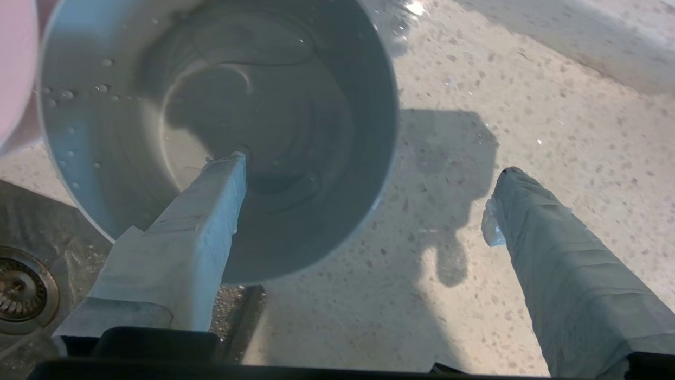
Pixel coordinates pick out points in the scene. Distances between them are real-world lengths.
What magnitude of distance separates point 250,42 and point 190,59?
1.20 inches

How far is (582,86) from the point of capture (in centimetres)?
16.7

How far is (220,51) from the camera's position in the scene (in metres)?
0.167

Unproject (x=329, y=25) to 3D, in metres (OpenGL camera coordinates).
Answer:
(-0.004, 0.074, -0.156)

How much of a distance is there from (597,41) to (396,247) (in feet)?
0.416

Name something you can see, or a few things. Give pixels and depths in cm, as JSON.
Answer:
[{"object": "worktop", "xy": [477, 105], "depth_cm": 17.0}]

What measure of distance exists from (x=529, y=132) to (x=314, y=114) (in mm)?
107

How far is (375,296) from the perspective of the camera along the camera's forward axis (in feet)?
0.630

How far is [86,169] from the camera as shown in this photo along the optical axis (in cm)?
13.5

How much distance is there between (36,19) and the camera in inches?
5.69

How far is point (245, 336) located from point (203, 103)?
0.425 ft

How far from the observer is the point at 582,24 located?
135 millimetres

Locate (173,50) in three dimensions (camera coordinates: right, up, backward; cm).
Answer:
(-7.7, 6.5, -16.2)

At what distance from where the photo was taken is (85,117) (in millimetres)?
142

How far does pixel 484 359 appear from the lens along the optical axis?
7.81 inches
